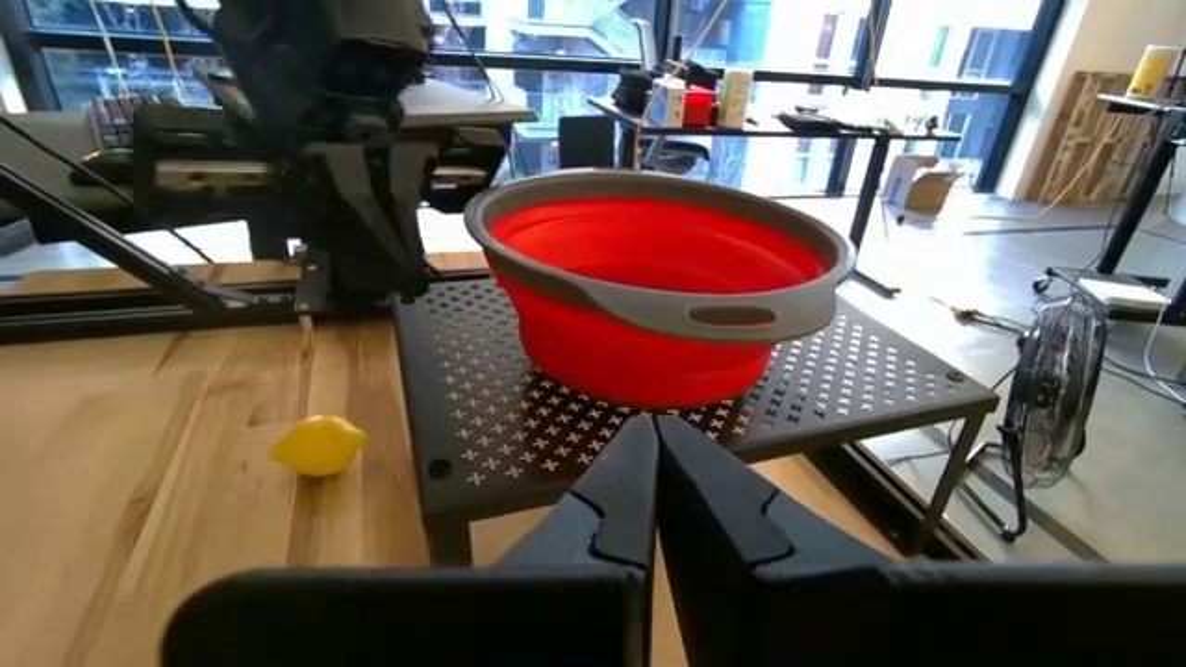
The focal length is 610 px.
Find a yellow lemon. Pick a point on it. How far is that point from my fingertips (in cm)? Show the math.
Where the fingertips would meet: pixel (663, 438), depth ≈ 10.9 cm
Yellow lemon: pixel (319, 445), depth ≈ 42.1 cm
Forward = object depth - fingertip depth = 42.1 - 10.9 = 31.2 cm
Right of the fingertips ≈ -21.1 cm
Down from the fingertips ≈ 5.9 cm
Total distance = √(forward² + right² + down²) = √(31.2² + (-21.1)² + 5.9²) = 38.1 cm
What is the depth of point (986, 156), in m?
4.863
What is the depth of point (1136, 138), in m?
4.748
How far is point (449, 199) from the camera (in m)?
0.373
